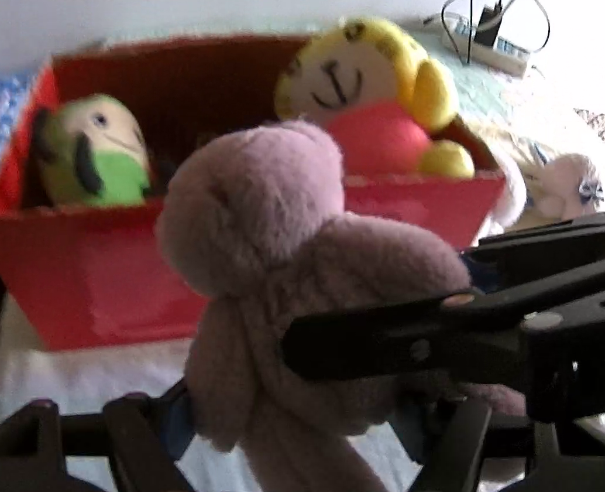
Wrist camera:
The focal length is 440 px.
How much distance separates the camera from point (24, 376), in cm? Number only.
24.0

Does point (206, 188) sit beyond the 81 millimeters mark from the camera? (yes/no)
Yes.

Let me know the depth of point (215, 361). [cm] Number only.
11.0

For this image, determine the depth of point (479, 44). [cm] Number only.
64.6

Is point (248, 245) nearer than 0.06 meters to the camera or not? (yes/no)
No.

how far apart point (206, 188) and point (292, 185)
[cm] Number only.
2.3

